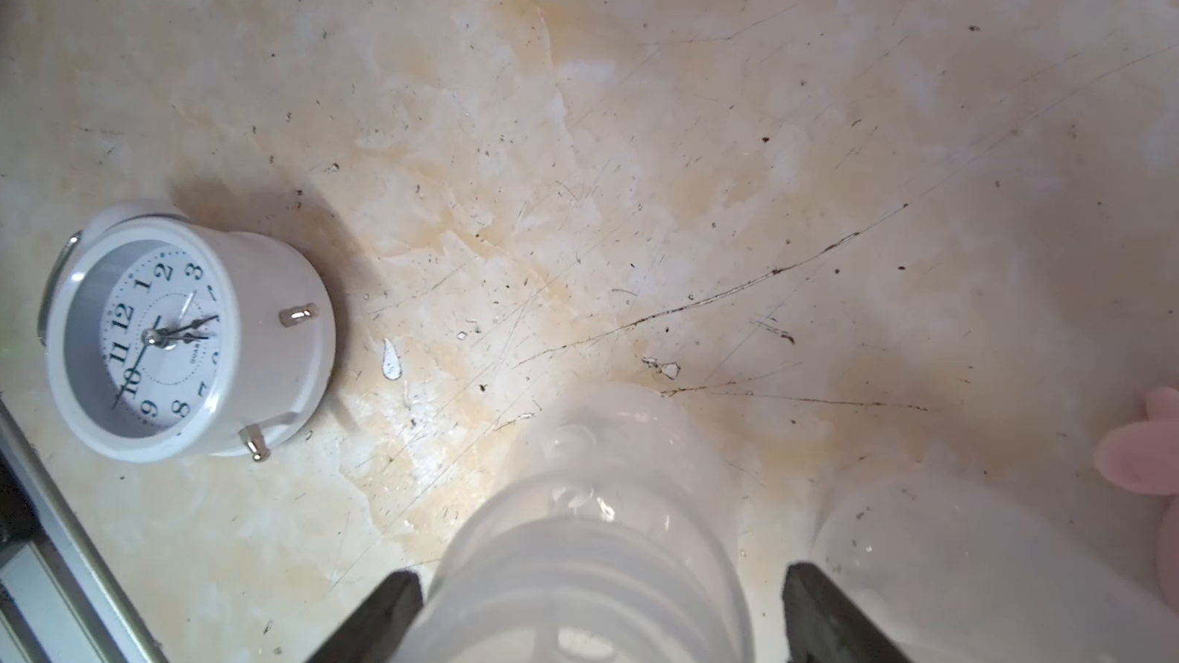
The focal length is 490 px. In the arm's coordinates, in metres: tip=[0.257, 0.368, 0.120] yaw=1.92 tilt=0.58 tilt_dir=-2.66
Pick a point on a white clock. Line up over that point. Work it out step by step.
White clock: at (188, 330)
Spot straight below the gripper: (622, 496)
Offset right in the picture ≈ -0.154 m
Offset up in the picture ≈ 0.059 m
Picture right, in the arm's axes = (cos(yaw), sin(yaw)) = (cos(1.92), sin(1.92)) = (-0.342, 0.940)
Picture up, in the arm's axes = (-sin(yaw), cos(yaw)) = (-0.940, -0.342)
Move = offset right · picture right + offset up · picture up = -0.154 · (-0.342, 0.940) + 0.059 · (-0.940, -0.342) = (-0.003, -0.165) m
New position = tip + move = (0.257, 0.368) + (-0.003, -0.165) = (0.254, 0.203) m
Distance to move = √((-0.003)² + (-0.165)²) = 0.165 m
Lined up before moving (within 0.02 m)? 0.165 ≥ 0.02, so no
